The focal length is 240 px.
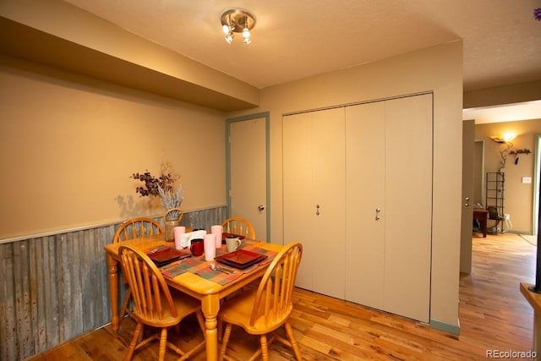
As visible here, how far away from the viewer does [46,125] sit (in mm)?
1854

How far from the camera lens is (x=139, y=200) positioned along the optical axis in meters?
2.43

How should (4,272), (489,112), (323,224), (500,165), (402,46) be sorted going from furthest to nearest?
(500,165) → (489,112) → (323,224) → (402,46) → (4,272)

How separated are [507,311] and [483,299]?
0.23m

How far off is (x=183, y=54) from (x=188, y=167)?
1.25 metres

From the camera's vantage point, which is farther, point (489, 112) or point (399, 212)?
point (489, 112)

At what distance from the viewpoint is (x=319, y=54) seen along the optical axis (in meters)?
2.19

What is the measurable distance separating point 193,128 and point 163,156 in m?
0.57

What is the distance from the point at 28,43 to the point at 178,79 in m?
0.98

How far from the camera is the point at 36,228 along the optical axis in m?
1.81

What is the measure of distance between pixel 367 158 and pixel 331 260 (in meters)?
1.16

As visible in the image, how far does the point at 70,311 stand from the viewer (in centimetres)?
194

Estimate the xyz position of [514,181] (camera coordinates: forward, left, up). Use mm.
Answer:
(5285, -5425, -19)

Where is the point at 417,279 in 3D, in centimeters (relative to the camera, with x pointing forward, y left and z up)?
(215, -133, -90)

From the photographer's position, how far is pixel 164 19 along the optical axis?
169 centimetres

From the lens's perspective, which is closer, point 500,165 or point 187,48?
point 187,48

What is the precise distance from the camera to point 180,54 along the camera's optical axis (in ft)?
7.16

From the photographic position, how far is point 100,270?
2107 mm

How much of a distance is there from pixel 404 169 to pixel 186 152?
2364mm

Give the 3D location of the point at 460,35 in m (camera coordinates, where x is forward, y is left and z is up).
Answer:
(1.89, -1.51, 1.15)

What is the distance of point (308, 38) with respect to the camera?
6.33ft

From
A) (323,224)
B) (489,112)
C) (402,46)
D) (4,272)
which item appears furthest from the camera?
(489,112)

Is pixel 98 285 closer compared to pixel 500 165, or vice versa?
pixel 98 285
